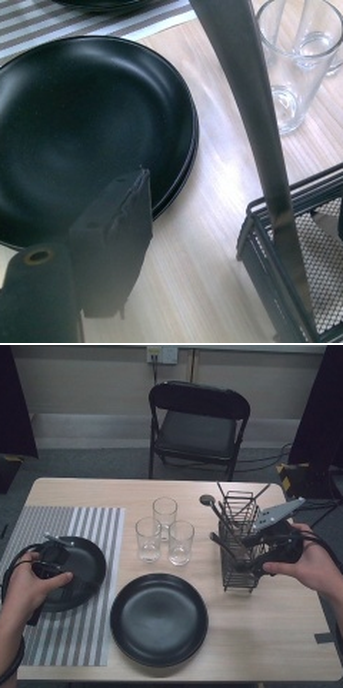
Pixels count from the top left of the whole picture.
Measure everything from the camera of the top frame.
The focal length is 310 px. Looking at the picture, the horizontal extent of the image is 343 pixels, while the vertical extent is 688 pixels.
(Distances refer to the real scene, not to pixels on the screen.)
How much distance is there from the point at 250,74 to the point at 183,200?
0.624 ft

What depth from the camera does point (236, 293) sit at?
0.244 m

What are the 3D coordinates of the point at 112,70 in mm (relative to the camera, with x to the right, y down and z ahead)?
(-58, -102, 325)

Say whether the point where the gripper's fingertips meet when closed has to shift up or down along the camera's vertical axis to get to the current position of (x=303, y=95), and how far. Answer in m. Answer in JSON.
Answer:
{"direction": "up", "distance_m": 0.067}

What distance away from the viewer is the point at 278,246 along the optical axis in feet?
0.480

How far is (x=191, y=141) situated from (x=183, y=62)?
124mm

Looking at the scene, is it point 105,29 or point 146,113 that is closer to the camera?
point 146,113

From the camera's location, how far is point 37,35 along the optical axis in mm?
388

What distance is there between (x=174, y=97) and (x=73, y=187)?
4.74 inches

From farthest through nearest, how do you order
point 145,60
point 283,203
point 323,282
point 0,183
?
point 145,60
point 0,183
point 323,282
point 283,203

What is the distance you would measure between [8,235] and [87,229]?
0.719 feet

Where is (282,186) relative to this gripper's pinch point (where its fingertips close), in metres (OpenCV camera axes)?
(0.021, 0.000, 0.015)

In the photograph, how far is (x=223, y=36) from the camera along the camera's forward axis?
0.312 ft

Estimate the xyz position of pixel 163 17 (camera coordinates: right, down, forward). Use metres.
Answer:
(-0.008, -0.184, 0.374)

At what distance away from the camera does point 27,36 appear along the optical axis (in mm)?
389

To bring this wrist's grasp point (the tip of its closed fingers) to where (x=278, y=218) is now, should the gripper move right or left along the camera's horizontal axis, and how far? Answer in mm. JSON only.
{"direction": "right", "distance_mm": 23}

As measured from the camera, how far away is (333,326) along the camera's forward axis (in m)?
0.217

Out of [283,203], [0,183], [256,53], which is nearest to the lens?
[256,53]

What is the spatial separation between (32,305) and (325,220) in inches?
8.01

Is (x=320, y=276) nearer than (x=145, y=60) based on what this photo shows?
Yes

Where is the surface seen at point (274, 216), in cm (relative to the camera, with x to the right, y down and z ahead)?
(4.7, 2.1, 13.7)

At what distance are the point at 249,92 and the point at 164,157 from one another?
0.175m

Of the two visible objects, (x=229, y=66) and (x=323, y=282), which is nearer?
(x=229, y=66)

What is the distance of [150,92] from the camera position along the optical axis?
308 mm

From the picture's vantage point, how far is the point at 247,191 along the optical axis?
27.5cm

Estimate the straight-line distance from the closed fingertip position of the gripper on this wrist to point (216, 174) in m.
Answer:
0.177

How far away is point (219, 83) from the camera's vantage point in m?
0.326
